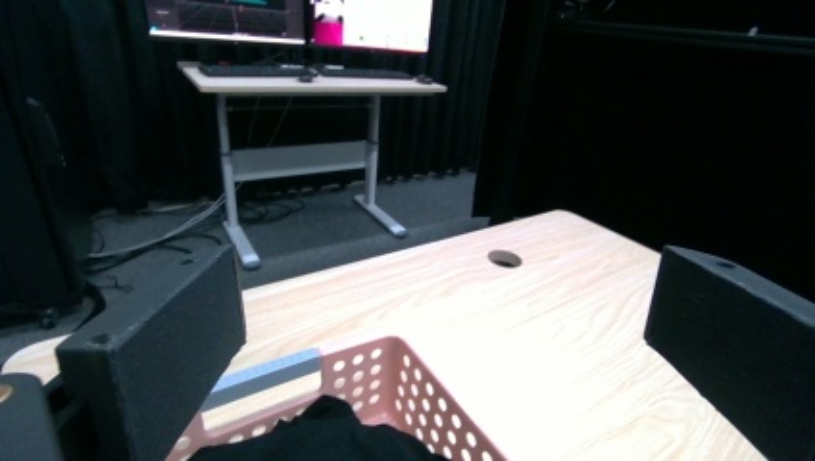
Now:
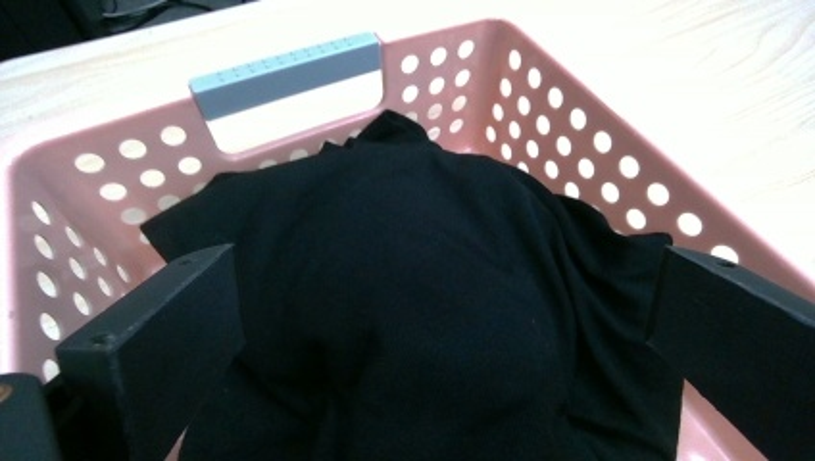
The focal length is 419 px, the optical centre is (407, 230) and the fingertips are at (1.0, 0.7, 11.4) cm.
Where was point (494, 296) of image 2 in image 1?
out of view
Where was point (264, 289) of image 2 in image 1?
out of view
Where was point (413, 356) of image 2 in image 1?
out of view
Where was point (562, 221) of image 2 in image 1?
out of view
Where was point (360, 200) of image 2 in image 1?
out of view
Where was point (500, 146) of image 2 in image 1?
[404, 415]
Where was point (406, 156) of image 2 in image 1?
[333, 432]
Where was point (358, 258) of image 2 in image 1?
out of view
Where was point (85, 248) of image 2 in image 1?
out of view
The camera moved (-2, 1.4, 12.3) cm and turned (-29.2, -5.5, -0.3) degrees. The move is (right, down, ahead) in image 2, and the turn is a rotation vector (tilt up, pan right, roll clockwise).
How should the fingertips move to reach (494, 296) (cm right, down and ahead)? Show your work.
Match in image 1: out of view, so can't triangulate
Depth by eye ~ 14.9 cm
Right of the camera = (x - centre x) * depth / focal length = (494 - 407) * 14.9 / 419 = 3.1 cm
Down from the camera = (y - centre y) * depth / focal length = (296 - 230) * 14.9 / 419 = 2.3 cm
From the fingertips = (right, down, depth) - fingertips = (3.1, 2.3, 14.9) - (1.0, 0.7, 11.4) = (2.1, 1.6, 3.5) cm
If I closed now, would that point be between the fingertips? no
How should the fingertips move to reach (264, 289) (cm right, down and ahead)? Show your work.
Match in image 1: out of view, so can't triangulate
Depth by eye ~ 15.7 cm
Right of the camera = (x - centre x) * depth / focal length = (264 - 407) * 15.7 / 419 = -5.4 cm
Down from the camera = (y - centre y) * depth / focal length = (289 - 230) * 15.7 / 419 = 2.2 cm
From the fingertips = (right, down, depth) - fingertips = (-5.4, 2.2, 15.7) - (1.0, 0.7, 11.4) = (-6.4, 1.5, 4.3) cm
If I closed now, would that point be between the fingertips? no
